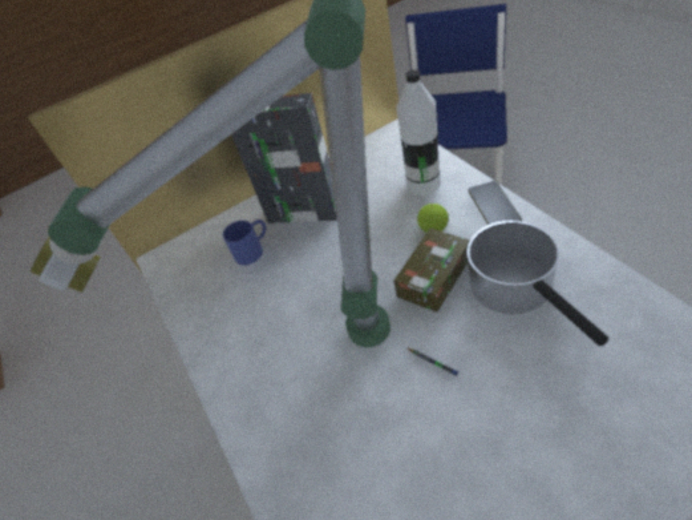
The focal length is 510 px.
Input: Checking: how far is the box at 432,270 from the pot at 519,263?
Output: Just about 19.7 centimetres.
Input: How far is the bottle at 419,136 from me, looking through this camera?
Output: Looks like 117.4 centimetres.
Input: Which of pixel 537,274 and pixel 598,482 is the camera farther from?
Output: Farther: pixel 537,274
